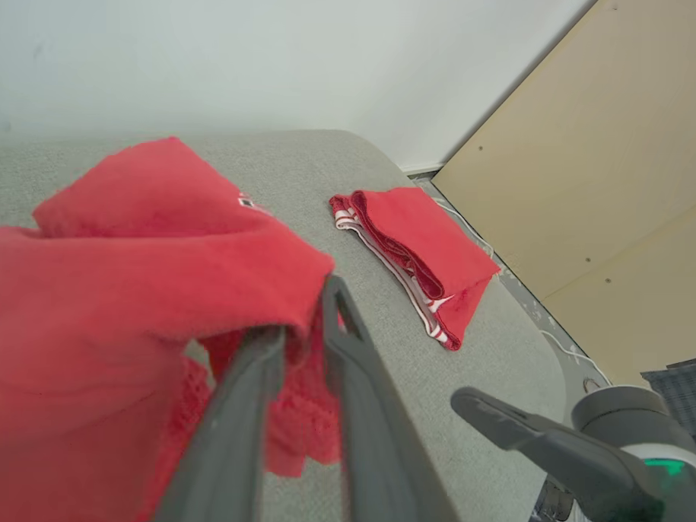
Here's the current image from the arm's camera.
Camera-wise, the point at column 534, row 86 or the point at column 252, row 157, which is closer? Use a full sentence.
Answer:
In the depth comparison of the point at column 534, row 86 and the point at column 252, row 157, the closer one is the point at column 252, row 157.
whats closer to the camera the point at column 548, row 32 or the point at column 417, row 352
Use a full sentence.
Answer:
Of the point at column 548, row 32 and the point at column 417, row 352, the camera is closer to the point at column 417, row 352.
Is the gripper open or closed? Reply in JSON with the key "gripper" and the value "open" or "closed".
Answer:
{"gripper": "closed"}
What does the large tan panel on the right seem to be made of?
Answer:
Wood, perhaps plywood
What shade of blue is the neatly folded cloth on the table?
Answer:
It's red, not blue.
